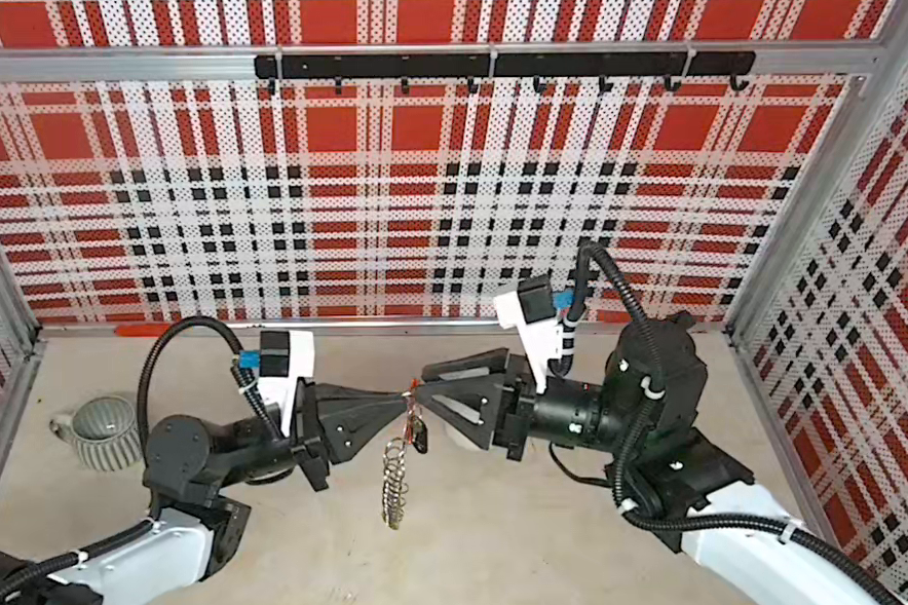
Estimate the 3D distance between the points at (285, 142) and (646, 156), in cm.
50.8
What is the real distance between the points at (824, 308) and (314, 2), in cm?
81.3
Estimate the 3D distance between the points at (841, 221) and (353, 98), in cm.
68.8
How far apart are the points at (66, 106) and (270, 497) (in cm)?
58.7
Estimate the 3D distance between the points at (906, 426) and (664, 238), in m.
0.43
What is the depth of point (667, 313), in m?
1.27
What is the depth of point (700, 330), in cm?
127.1
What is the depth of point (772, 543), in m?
0.52
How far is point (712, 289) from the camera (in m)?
1.24
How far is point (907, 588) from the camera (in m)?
0.91
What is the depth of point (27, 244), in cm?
116.1
